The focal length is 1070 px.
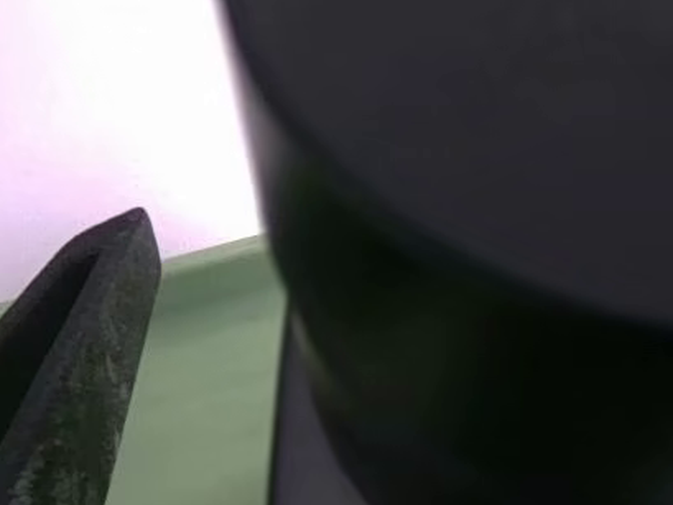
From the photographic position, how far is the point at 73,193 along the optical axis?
0.194m

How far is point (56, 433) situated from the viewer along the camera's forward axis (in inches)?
3.69

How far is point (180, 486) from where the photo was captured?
16.6 cm

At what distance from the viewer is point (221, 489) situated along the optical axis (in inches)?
6.52

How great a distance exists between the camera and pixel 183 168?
0.642ft

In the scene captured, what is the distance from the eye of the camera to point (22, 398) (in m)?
0.095
